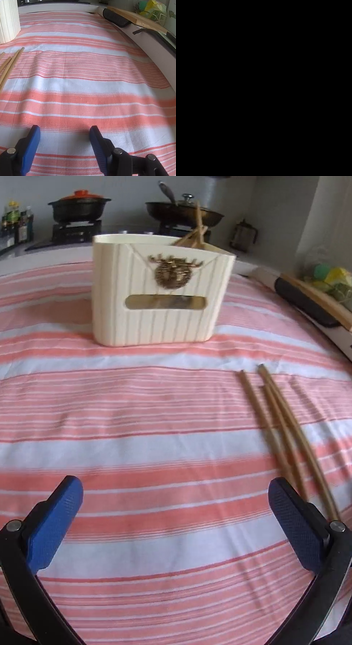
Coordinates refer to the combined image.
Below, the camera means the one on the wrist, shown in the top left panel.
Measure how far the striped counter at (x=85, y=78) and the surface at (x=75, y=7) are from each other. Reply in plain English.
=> Taking depth into account, the striped counter at (x=85, y=78) and the surface at (x=75, y=7) are 60.6 cm apart.
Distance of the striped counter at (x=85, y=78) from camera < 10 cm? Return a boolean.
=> false
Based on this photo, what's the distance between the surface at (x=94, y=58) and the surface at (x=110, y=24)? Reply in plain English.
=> The distance separating the surface at (x=94, y=58) and the surface at (x=110, y=24) is roughly 33.7 cm.
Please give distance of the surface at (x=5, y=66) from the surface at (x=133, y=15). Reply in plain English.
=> The surface at (x=5, y=66) and the surface at (x=133, y=15) sit about 46.7 cm from each other.
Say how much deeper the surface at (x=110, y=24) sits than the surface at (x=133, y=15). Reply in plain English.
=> The distance from the camera to the surface at (x=110, y=24) exceeds that to the surface at (x=133, y=15) by 8.1 cm.
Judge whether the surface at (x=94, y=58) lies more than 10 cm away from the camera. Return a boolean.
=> true
